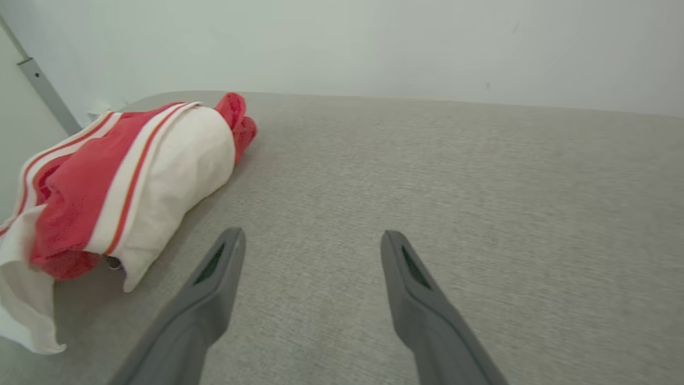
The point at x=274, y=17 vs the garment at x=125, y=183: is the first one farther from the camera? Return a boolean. true
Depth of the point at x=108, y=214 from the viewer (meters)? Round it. 0.19 meters.
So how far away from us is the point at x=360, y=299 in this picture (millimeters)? I'd say 190 millimeters.
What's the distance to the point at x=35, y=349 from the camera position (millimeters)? Somewhere near 163 millimeters.
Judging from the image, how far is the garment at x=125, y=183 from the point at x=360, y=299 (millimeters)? roughly 156 millimeters
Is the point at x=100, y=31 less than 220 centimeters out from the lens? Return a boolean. true
